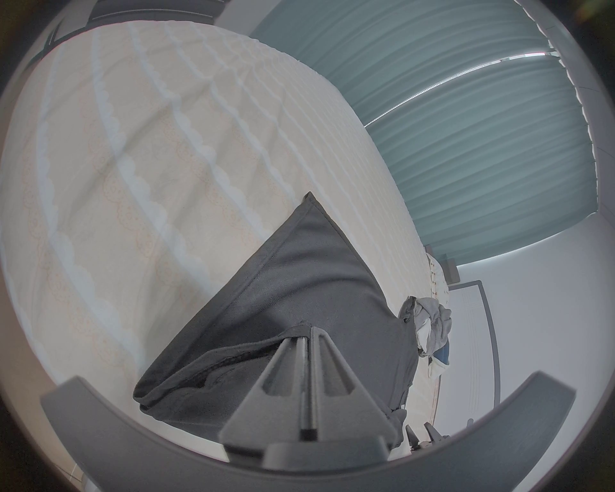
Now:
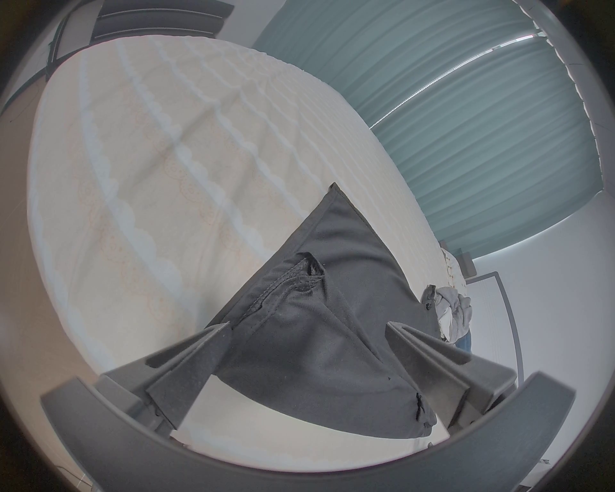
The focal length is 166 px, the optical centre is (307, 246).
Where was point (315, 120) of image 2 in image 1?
[301, 116]
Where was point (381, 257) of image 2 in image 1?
[357, 276]
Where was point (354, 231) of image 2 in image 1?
[327, 249]
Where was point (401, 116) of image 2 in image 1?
[398, 117]
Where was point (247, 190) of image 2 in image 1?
[195, 209]
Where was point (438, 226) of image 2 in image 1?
[426, 231]
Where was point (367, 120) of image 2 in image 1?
[363, 117]
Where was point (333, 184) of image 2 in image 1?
[308, 194]
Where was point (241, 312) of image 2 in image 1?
[182, 356]
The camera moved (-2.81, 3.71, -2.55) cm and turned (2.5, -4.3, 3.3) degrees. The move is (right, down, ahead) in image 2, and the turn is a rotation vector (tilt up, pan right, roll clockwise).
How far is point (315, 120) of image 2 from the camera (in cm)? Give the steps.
Same point in image 1: (301, 116)
Lens distortion: too large to triangulate
Depth by eye ~ 35.5 cm
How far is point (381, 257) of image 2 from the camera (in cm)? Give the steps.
Same point in image 1: (357, 276)
Lens distortion: small
With the camera's turn undone = (357, 276) rotated by (-2.5, 4.3, -3.3) degrees = (373, 281)
Disparity in y = 281 - 257 = 24 px
Pixels from centre = 281 - 246 = 35 px
Depth = (focal length * move down - pixels from centre * move ahead) / disparity = (166 * 3.71 - 35 * (-2.55)) / 24 = (615.86 - (-89.25)) / 24 = 705.11 / 24 = 29.4 cm
